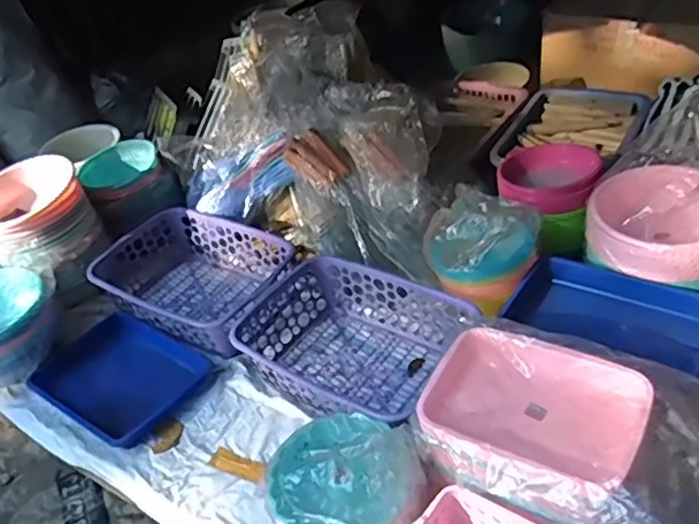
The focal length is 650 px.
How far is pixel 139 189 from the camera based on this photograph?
1640 mm

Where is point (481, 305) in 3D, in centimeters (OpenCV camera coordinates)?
(26.0, 8.5, 127.9)

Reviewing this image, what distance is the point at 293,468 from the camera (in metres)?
1.013

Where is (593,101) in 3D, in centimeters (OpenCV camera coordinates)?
(67.5, -44.3, 178.7)

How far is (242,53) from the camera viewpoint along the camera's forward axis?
70.20 inches

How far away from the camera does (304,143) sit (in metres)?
1.508

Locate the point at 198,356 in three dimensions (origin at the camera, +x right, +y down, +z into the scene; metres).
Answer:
(-0.332, 0.208, 1.419)

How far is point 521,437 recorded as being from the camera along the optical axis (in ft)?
3.051

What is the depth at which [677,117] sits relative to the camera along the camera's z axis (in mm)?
1440

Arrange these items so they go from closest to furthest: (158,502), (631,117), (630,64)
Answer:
1. (158,502)
2. (631,117)
3. (630,64)

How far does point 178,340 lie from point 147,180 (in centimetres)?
45.3

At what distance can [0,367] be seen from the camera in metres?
1.353

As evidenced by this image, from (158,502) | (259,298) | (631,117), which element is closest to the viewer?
(158,502)

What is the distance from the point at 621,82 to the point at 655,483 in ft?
5.923

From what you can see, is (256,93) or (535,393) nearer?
(535,393)

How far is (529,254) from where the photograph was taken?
4.063 feet

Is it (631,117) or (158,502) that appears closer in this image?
(158,502)

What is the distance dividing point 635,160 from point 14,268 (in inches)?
53.23

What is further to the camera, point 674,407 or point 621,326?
point 621,326

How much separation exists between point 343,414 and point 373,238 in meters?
0.482

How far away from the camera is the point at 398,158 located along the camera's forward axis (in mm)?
1470

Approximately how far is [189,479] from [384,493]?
0.419 metres

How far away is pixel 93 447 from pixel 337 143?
840mm
